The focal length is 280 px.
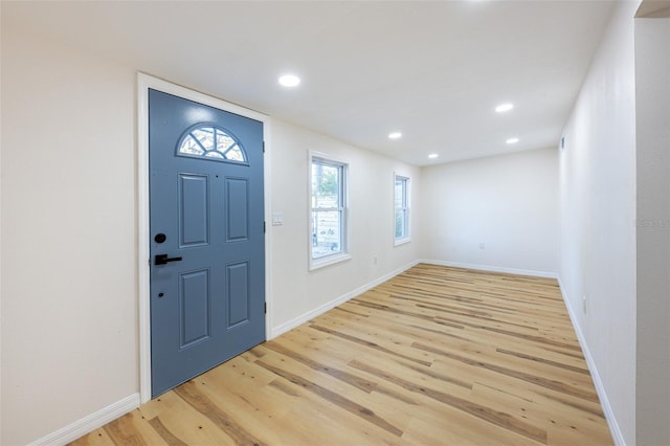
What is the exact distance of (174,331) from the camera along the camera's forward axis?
2.13 metres

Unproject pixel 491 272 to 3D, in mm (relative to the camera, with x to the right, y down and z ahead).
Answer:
(3226, 1025, 5672)

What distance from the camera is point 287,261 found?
3143 mm

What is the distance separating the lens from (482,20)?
150cm

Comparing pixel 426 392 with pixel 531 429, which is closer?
pixel 531 429

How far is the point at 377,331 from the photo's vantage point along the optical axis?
306cm

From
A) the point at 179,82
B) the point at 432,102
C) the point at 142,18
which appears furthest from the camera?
the point at 432,102

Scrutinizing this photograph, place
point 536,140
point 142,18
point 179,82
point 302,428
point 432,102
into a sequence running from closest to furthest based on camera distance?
point 142,18, point 302,428, point 179,82, point 432,102, point 536,140

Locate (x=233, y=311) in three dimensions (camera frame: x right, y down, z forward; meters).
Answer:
(-0.94, 0.83, 2.57)

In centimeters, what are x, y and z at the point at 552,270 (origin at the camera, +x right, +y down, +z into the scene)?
(405, 89, 514)

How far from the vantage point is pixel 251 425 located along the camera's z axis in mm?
1756

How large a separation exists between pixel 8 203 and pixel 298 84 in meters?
1.91

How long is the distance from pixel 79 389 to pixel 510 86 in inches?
151

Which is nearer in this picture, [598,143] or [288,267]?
[598,143]

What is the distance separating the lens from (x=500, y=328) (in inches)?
122

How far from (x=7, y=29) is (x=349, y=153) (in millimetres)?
3312

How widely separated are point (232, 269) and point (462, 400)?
83.0 inches

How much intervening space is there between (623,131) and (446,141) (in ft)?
9.90

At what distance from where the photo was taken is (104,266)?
180 centimetres

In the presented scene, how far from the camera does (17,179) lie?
1.48 metres

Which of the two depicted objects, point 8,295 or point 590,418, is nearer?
point 8,295

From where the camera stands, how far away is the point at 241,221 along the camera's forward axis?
2.61m

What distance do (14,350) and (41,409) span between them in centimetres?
39
